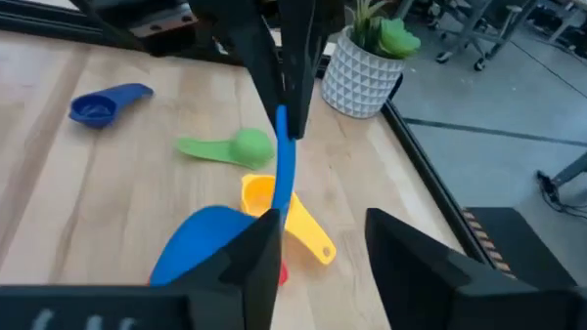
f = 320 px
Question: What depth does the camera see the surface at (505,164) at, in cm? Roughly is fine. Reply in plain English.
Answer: Seen from the camera, the surface at (505,164) lies at a depth of 231 cm.

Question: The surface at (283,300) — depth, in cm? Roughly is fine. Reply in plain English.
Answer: The surface at (283,300) appears at a camera distance of 33 cm.

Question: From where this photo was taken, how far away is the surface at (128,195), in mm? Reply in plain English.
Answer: The depth of the surface at (128,195) is 357 mm.

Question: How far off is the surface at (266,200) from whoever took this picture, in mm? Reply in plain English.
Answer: The estimated depth of the surface at (266,200) from the camera is 396 mm.

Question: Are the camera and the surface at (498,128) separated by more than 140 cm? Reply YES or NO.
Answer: YES.

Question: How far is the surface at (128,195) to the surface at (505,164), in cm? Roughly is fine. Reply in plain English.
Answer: A string stretched from the surface at (128,195) to the surface at (505,164) would measure 262 cm.

